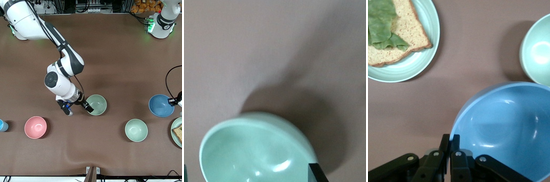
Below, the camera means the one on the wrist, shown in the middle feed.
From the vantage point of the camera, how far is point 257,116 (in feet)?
0.727

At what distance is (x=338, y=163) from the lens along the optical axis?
24.3 cm

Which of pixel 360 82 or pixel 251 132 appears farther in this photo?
pixel 251 132

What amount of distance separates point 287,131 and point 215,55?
0.122 metres

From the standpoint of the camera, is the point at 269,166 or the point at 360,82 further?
the point at 269,166

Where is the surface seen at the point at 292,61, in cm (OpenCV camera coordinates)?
(1.8, -3.1, 21.7)

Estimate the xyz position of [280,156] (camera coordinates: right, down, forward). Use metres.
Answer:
(0.007, 0.078, 0.246)

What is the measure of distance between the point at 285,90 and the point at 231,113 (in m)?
0.080

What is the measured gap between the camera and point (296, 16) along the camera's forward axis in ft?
0.656

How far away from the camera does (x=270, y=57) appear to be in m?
0.222

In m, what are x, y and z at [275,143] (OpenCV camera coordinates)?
(0.001, 0.061, 0.242)

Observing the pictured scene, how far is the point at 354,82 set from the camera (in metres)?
0.207

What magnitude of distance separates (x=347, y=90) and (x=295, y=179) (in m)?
0.119

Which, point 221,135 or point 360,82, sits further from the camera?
point 221,135

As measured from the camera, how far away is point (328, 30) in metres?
0.197

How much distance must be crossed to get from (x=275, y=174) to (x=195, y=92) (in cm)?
14.8

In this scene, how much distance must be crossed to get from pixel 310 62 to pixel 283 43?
3.4 cm

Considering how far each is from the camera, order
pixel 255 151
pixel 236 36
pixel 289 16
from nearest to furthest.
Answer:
pixel 289 16, pixel 236 36, pixel 255 151

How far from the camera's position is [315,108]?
0.746 feet

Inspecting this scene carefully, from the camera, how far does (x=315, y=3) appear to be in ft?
0.628

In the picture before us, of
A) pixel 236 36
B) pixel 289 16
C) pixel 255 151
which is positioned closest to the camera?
pixel 289 16

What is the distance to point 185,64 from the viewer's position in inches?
10.05

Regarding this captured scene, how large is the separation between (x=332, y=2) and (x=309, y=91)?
0.290 feet
